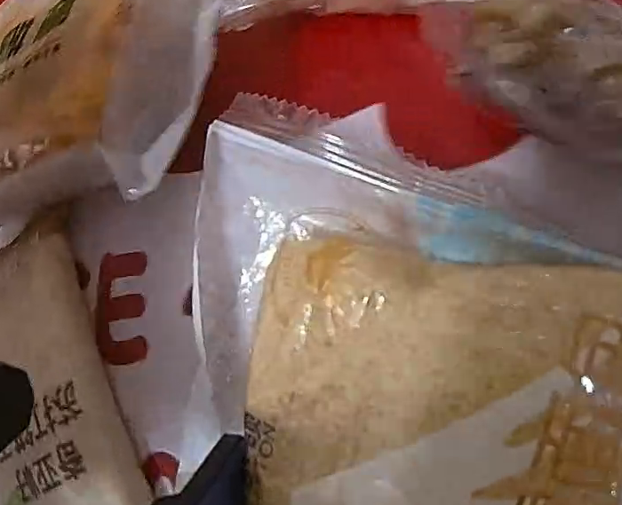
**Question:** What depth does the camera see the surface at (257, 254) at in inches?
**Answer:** 4.8

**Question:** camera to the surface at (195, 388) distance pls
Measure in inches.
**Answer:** 5.4

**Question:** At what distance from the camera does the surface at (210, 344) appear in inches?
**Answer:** 5.1

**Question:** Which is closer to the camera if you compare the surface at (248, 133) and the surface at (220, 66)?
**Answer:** surface at (248, 133)

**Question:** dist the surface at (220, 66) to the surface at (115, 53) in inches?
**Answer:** 1.7

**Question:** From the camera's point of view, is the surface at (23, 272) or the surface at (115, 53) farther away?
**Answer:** surface at (23, 272)

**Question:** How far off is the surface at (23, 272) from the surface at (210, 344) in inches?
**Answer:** 3.1

